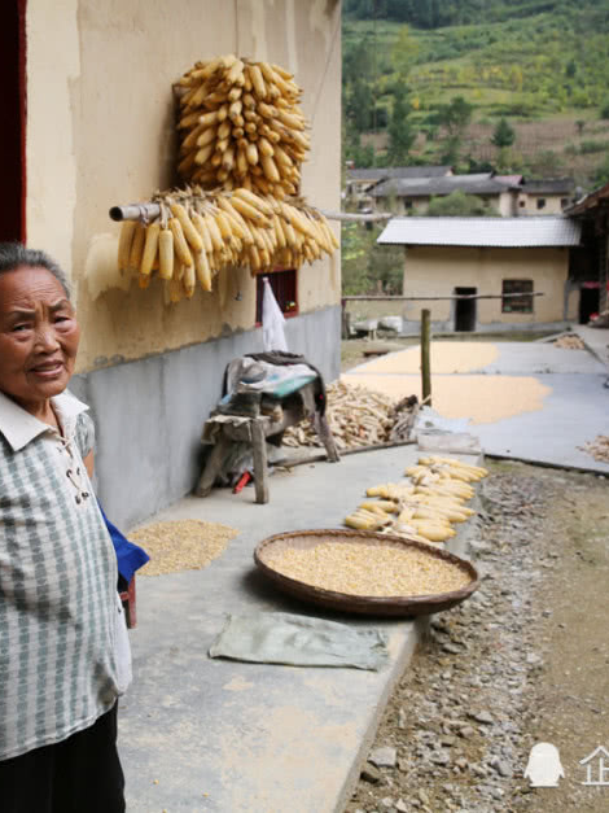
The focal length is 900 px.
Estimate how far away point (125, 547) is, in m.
2.28
